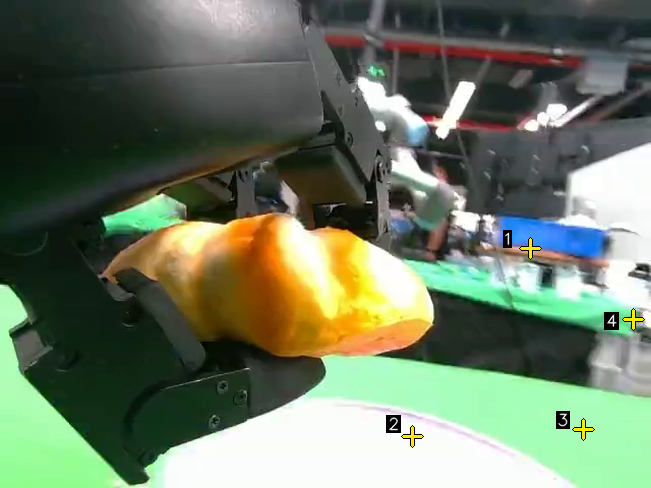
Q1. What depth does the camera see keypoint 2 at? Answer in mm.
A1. 258 mm

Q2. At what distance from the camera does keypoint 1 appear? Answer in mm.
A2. 993 mm

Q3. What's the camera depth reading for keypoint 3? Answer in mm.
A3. 353 mm

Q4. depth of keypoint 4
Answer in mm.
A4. 842 mm

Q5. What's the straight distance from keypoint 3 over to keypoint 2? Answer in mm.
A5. 200 mm

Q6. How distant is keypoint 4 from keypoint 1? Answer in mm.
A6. 259 mm

